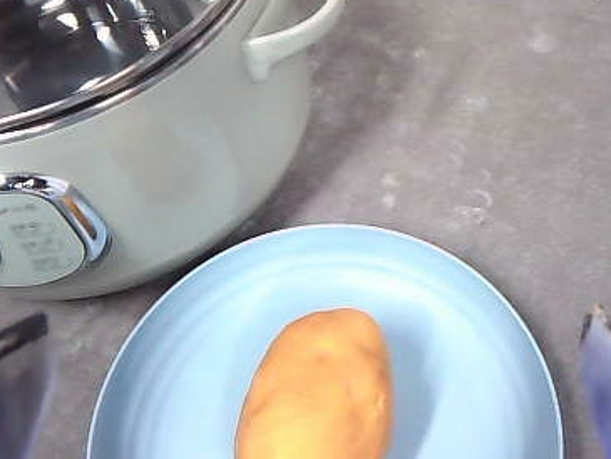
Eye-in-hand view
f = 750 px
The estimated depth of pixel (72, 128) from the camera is 30.1 cm.
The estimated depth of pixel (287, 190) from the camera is 43.4 cm.
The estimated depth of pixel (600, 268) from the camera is 37.5 cm.
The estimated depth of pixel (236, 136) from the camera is 35.5 cm.
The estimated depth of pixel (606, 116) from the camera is 42.9 cm.
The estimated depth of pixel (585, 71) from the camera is 45.1 cm.
